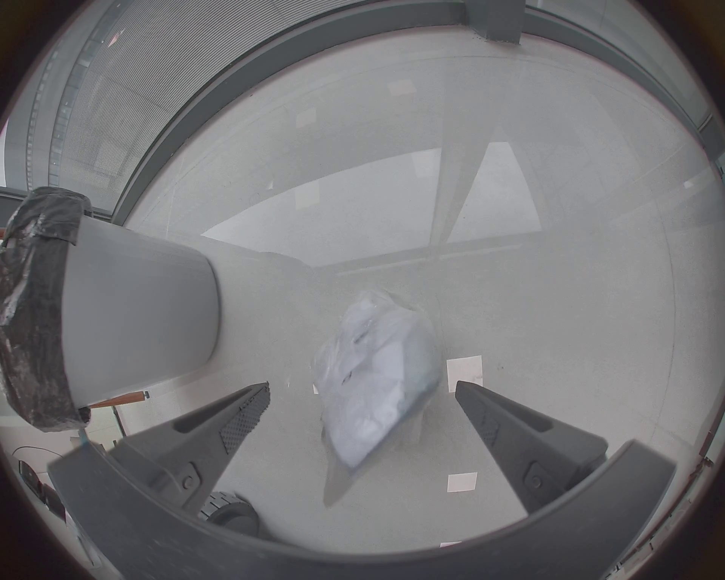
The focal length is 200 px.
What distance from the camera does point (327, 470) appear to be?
0.160m

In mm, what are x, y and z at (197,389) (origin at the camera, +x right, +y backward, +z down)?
(-252, -226, 151)

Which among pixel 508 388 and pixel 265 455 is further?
pixel 265 455

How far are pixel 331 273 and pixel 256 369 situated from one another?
13.5cm

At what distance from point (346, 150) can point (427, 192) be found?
3.91 inches

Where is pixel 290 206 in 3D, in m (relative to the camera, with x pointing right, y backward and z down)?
(-0.076, -0.192, -0.090)

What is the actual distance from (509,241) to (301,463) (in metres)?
0.298

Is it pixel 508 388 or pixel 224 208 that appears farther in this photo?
pixel 224 208

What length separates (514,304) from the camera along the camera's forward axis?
0.419ft

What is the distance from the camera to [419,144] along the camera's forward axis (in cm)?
15.8

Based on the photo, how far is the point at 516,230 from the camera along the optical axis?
0.130m

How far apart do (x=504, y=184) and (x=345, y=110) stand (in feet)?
0.648

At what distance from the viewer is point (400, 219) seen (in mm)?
159

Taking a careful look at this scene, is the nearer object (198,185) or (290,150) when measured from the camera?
(290,150)

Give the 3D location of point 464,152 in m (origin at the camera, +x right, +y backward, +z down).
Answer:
(0.095, -0.145, -0.129)

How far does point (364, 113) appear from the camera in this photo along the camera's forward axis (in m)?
0.177

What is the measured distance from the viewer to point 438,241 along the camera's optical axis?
148 mm

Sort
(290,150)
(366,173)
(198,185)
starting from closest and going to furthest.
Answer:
(366,173)
(290,150)
(198,185)

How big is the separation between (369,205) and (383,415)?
0.160 metres

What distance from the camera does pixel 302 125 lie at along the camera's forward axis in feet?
0.662

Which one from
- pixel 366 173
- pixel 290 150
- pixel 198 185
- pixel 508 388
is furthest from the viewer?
pixel 198 185

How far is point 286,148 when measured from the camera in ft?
0.670

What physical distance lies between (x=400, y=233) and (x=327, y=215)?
0.072 metres
